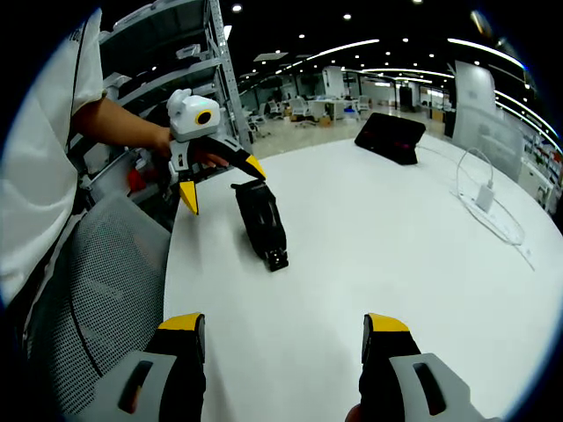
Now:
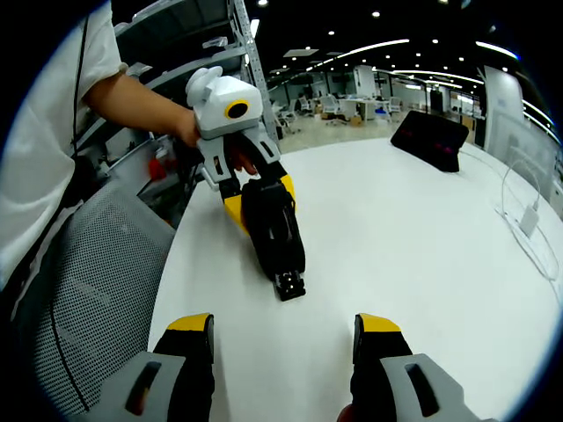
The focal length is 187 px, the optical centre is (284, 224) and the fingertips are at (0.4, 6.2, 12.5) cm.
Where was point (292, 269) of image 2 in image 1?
[277, 247]
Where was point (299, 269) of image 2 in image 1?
[282, 247]
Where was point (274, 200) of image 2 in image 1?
[262, 195]
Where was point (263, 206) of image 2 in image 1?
[254, 199]
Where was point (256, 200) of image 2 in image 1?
[248, 196]
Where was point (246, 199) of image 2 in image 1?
[240, 195]
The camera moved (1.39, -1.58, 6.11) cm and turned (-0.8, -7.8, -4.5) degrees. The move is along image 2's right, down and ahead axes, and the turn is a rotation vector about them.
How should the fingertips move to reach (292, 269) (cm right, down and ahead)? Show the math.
In image 1: (277, 247)
Lens distortion: small
Corrected for the turn = (277, 247) rotated by (0.8, 7.8, 4.5) degrees = (301, 245)
Shift in y = 245 - 269 = -24 px
Pixels from centre = 245 - 224 = 21 px
Depth = (focal length · move down - pixels from centre · move ahead) / shift = (187 · (-1.58) - 21 · 6.11) / (-24) = (-295.46 - 128.31) / (-24) = -423.77 / (-24) = 17.7 cm
Right of the camera = (x - centre x) · depth / focal length = (292 - 284) · 17.7 / 187 = 0.8 cm
Down from the camera = (y - centre y) · depth / focal length = (269 - 224) · 17.7 / 187 = 4.3 cm
Offset = (right, down, depth) - fingertips = (0.8, 4.3, 17.7) - (0.4, 6.2, 12.5) = (0.4, -1.9, 5.2) cm
Between the fingers? no
